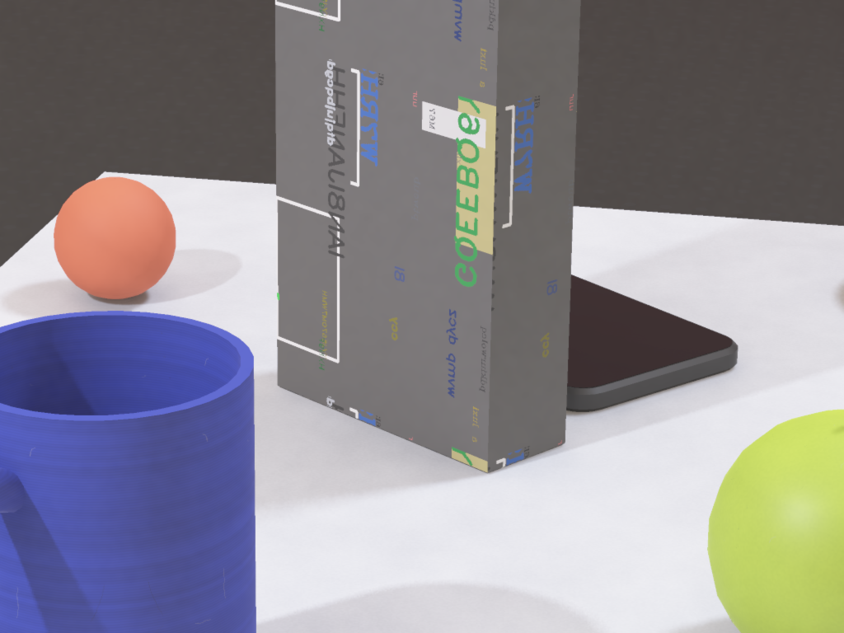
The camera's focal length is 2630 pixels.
- The ball — depth in millimeters?
- ~900 mm
- how wide would u say the ball is
I need it in millimeters.
- ~42 mm
